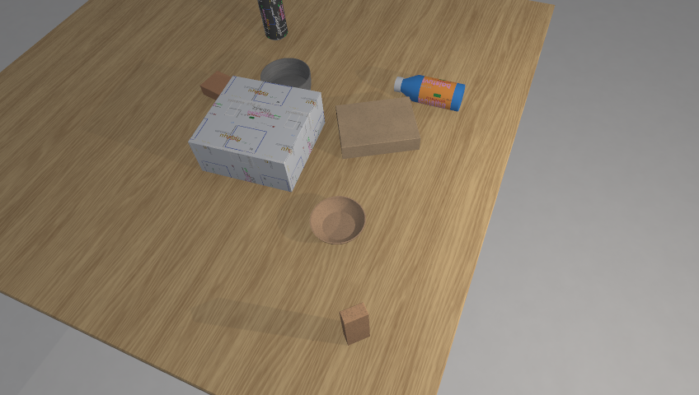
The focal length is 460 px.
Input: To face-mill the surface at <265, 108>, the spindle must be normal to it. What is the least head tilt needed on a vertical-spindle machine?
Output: 0 deg
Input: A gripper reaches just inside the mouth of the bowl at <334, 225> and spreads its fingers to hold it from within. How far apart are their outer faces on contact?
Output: 9cm
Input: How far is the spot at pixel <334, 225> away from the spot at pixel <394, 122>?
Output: 24cm
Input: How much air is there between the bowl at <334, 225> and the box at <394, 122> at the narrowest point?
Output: 10cm
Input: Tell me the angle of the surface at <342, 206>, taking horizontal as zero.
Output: 43 deg
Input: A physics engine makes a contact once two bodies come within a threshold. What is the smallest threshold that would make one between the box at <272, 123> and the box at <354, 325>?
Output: 27cm
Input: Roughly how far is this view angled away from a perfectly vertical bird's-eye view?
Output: 35 deg
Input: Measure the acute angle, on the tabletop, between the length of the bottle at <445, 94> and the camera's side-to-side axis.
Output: 21 deg
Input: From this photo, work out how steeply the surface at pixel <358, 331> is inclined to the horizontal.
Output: 90 deg
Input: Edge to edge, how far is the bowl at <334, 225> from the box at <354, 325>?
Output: 13cm
